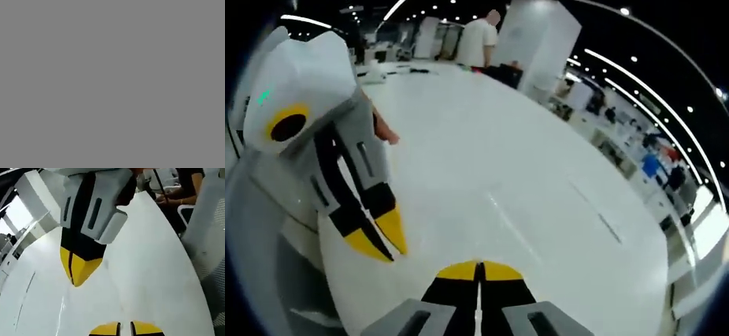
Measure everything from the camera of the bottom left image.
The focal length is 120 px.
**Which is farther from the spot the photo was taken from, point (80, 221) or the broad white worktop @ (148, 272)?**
The broad white worktop @ (148, 272).

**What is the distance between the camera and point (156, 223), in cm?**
~34.3 cm.

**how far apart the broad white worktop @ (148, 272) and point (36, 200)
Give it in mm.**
~4544 mm.

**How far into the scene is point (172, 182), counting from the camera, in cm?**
~133.0 cm.

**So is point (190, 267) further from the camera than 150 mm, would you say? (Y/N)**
Y.

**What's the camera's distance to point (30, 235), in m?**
~2.504 m.

